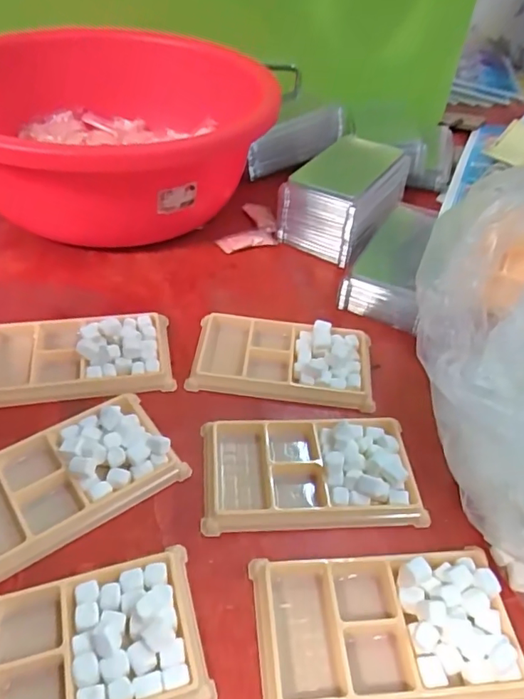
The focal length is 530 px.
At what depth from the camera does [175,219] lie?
47.4cm

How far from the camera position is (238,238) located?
1.662ft

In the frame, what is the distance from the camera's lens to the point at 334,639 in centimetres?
27.6

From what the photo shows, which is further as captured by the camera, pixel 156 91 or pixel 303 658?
pixel 156 91

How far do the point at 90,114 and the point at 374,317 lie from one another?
1.355 feet

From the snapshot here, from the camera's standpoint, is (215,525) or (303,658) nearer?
(303,658)

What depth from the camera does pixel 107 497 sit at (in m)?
0.32

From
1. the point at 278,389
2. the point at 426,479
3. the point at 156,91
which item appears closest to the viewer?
the point at 426,479

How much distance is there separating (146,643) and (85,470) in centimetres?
10.4

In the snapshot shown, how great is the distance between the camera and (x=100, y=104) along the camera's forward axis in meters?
0.60

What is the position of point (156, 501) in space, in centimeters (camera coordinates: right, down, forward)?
(-6.5, 9.4, 32.9)

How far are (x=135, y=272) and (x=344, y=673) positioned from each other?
351 millimetres

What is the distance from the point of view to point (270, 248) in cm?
50.9

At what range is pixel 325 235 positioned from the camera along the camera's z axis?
1.587ft

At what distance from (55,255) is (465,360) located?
1.208 feet

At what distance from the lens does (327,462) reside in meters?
0.33

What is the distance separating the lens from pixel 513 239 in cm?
42.8

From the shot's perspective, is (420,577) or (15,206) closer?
(420,577)

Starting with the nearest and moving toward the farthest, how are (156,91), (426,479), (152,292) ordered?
(426,479), (152,292), (156,91)

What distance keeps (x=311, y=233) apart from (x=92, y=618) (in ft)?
1.17

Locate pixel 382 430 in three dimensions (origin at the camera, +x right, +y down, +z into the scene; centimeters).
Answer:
(8.1, 5.4, 35.9)

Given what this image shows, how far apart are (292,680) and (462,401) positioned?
0.578 ft

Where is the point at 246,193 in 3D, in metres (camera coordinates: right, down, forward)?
(-0.016, -0.164, 0.561)
